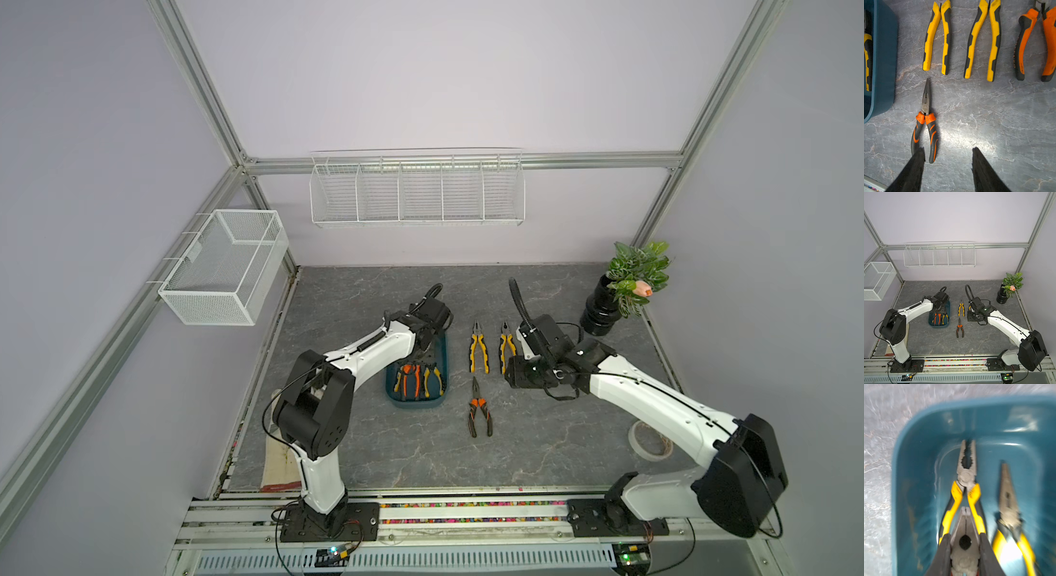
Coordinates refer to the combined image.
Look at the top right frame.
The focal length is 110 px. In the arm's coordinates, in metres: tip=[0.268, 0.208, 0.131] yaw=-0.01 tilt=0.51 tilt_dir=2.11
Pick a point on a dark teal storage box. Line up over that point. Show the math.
Dark teal storage box: pixel (885, 66)
Spot straight below the gripper: (964, 119)
Gap right in the picture ≈ -0.150 m
Gap up in the picture ≈ 0.095 m
Picture right, in the arm's axes = (cos(yaw), sin(yaw)) = (cos(-0.01), sin(-0.01)) = (1.000, -0.010)
Picture up, in the arm's axes = (-sin(yaw), cos(yaw)) = (0.010, 1.000)
Move = gap right × picture right + gap up × picture up = -0.150 × (1.000, -0.010) + 0.095 × (0.010, 1.000) = (-0.149, 0.097) m
Target = tip + move = (0.268, 0.208) + (-0.149, 0.097) = (0.119, 0.305) m
Distance to move = √((-0.149)² + 0.097²) = 0.178 m
Lined up already (within 0.02 m)? 0.178 ≥ 0.02, so no
